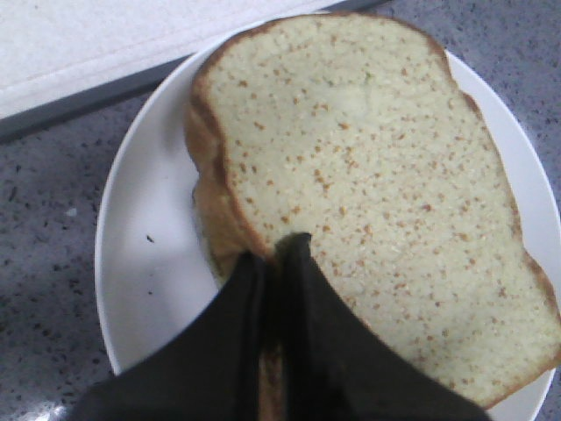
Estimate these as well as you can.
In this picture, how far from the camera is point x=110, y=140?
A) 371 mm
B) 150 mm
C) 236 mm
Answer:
B)
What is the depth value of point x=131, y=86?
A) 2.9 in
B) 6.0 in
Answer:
B)
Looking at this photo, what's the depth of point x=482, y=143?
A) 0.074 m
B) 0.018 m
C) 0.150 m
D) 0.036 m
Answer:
C)
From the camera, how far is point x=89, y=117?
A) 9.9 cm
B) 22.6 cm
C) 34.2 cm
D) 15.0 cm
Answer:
D)
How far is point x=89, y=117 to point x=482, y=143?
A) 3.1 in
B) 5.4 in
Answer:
B)
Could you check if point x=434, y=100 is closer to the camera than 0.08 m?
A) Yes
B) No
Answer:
B)
